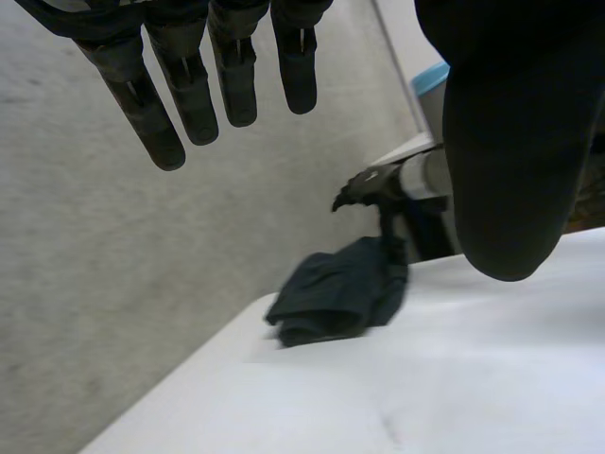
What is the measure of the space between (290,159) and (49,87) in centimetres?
71.3

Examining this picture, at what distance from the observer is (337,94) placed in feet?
5.483

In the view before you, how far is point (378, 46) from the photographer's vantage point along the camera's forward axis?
233.8cm

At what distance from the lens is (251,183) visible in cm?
106.3

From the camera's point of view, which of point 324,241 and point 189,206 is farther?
point 324,241

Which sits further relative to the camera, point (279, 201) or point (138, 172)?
point (279, 201)

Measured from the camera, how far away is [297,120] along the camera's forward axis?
4.405 feet

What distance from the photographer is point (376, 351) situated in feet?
1.614

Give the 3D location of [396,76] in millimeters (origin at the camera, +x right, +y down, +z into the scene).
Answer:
(629, -1042, 2499)

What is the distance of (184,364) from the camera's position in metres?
0.745

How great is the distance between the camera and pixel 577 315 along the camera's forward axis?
0.398 metres

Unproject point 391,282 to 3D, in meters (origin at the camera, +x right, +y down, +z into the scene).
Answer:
(0.146, 0.086, 0.612)

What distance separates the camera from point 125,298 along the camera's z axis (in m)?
0.696

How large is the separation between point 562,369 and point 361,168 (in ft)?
4.636

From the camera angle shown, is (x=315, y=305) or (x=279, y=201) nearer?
(x=315, y=305)

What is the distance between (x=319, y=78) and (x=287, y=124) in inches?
15.83

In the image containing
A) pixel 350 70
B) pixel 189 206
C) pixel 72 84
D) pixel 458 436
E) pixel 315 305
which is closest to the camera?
pixel 458 436

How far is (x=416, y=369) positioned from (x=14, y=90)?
77.0 cm

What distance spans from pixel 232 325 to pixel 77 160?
46.3 cm

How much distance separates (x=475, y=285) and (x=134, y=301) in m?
0.604

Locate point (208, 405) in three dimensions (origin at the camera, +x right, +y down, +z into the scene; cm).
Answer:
(-14.0, 25.7, 54.2)

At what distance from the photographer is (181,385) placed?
651 millimetres

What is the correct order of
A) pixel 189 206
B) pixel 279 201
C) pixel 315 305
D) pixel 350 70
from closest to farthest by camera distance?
pixel 315 305 → pixel 189 206 → pixel 279 201 → pixel 350 70
